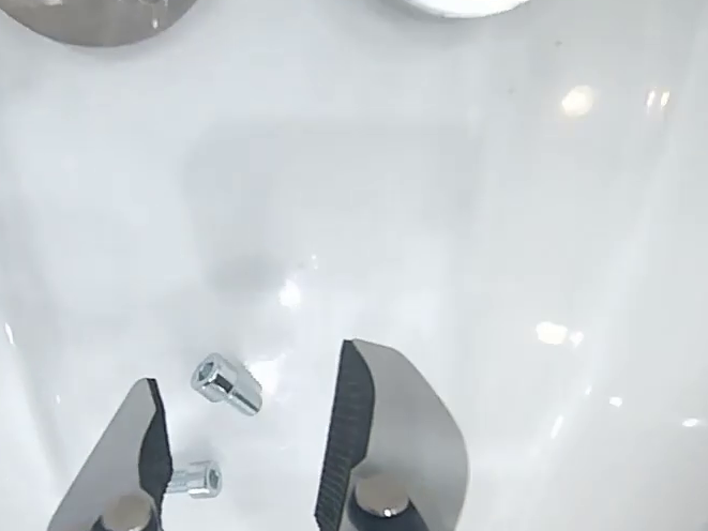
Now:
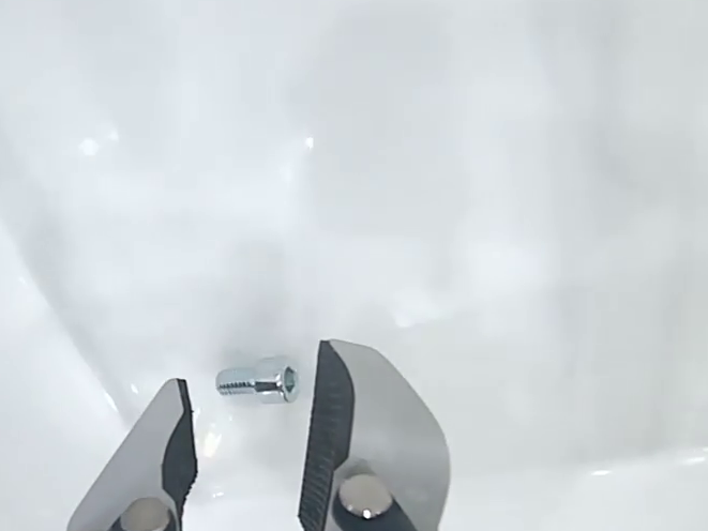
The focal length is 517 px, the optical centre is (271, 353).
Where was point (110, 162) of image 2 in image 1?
[126, 309]
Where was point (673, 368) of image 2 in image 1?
[479, 511]
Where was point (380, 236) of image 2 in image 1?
[316, 401]
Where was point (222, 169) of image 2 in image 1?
[215, 335]
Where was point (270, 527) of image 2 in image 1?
out of view
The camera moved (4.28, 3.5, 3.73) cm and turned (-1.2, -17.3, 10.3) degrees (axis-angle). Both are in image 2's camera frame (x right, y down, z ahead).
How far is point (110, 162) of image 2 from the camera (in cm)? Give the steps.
Match in image 1: (126, 309)
Lens distortion: small
Without the rotation = (126, 309) rotated by (1.2, 17.3, -10.3) degrees = (279, 312)
Disparity in x = 279 - 110 = 169 px
Pixels from centre = 279 - 271 = 8 px
Depth = (focal length × move right - pixels from centre × move ahead) / disparity = (517 × 4.28 - 8 × 3.73) / 169 = (2212.76 - 29.84) / 169 = 2182.92 / 169 = 12.9 cm
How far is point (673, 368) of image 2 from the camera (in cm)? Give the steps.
Match in image 1: (479, 511)
Lens distortion: too large to triangulate
Estimated depth ≈ 13.7 cm
